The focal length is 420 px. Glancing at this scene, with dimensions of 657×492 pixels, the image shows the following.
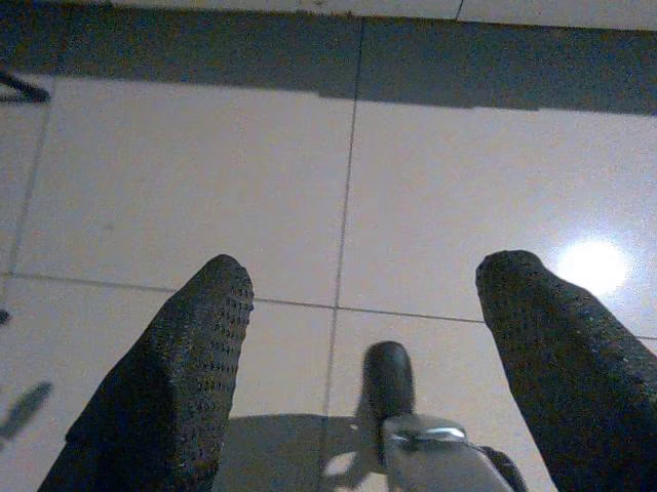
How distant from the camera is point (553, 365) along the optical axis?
70mm

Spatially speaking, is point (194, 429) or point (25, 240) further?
point (25, 240)

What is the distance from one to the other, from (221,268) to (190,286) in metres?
0.010

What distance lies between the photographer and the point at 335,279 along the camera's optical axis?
0.643 meters

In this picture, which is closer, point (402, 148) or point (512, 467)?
point (512, 467)

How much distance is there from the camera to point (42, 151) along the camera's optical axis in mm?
723

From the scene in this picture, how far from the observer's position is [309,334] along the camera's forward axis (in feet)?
2.051

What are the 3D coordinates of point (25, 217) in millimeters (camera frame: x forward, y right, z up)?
(693, -519, 47)

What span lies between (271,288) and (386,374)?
0.216 m

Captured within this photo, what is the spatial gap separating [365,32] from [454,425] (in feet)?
2.151

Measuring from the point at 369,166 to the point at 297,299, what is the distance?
0.247 m

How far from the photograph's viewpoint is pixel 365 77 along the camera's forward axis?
2.336 feet

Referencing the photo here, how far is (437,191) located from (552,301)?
2.019 feet

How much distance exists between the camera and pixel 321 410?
1.963ft

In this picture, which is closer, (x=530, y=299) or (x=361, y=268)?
(x=530, y=299)

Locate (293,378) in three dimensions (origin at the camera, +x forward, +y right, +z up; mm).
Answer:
(609, -57, -197)

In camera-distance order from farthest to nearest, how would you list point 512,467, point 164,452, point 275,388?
point 275,388 → point 512,467 → point 164,452

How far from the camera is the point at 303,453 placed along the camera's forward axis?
1.922 ft

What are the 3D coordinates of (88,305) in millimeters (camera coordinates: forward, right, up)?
(649, -385, -96)

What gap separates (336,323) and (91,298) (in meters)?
0.390

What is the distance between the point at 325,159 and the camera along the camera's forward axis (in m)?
0.688

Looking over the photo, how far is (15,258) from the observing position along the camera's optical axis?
2.212ft

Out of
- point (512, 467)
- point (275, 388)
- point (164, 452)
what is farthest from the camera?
point (275, 388)
